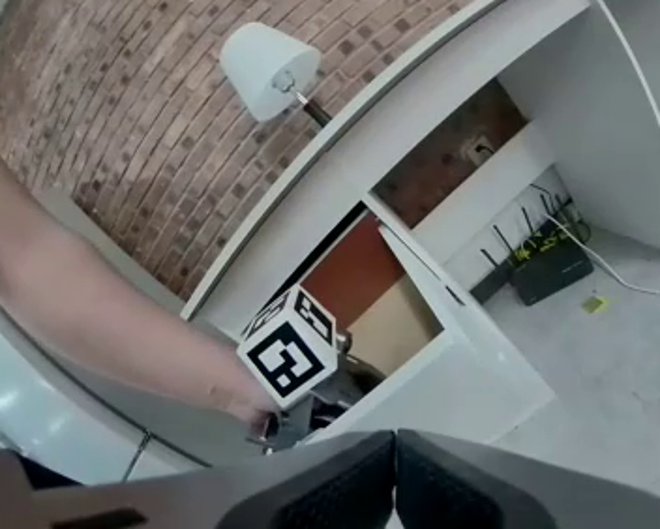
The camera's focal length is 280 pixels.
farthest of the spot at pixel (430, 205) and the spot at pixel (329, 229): the spot at pixel (430, 205)
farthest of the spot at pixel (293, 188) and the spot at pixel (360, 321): the spot at pixel (360, 321)
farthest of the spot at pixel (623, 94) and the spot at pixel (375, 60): the spot at pixel (375, 60)
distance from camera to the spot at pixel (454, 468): 0.061 metres
